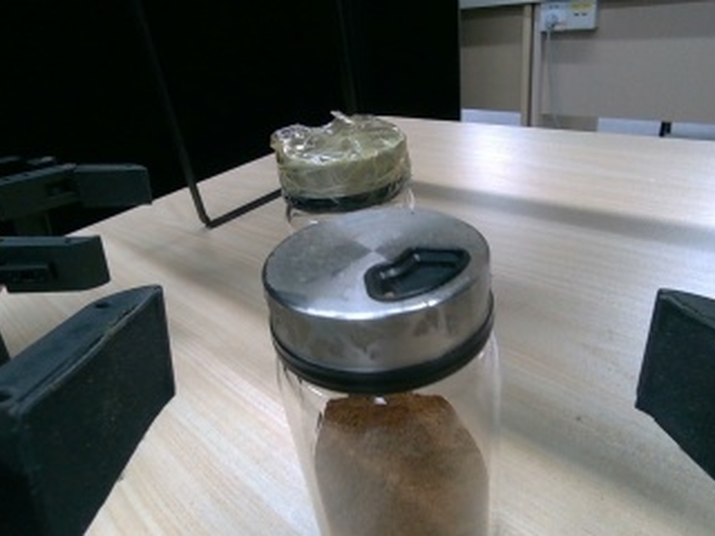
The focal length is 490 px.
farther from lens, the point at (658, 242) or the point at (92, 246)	the point at (658, 242)
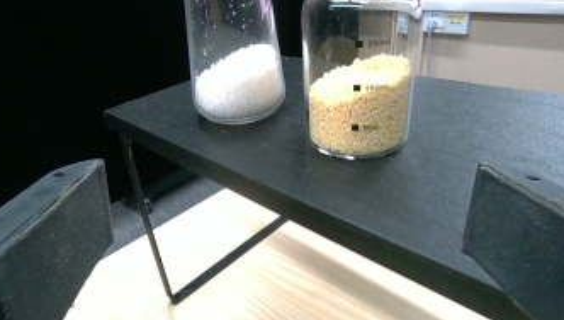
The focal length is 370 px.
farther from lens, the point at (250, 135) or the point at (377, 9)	the point at (250, 135)
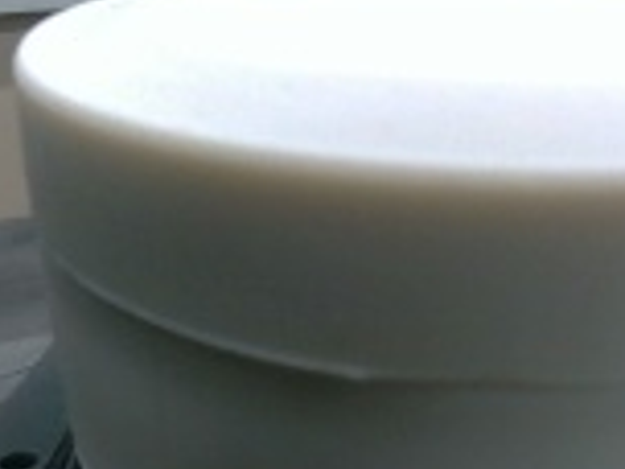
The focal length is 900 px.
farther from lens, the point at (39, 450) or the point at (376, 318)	the point at (39, 450)
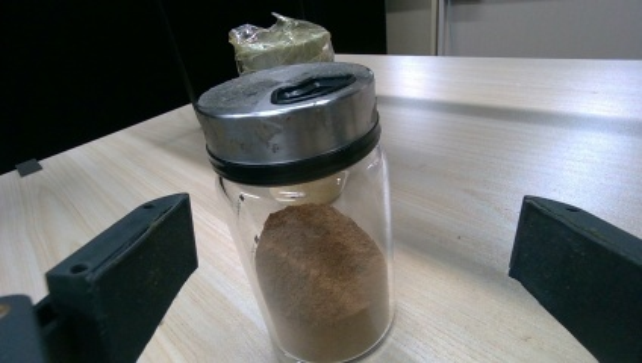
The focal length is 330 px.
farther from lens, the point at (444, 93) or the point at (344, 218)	the point at (444, 93)
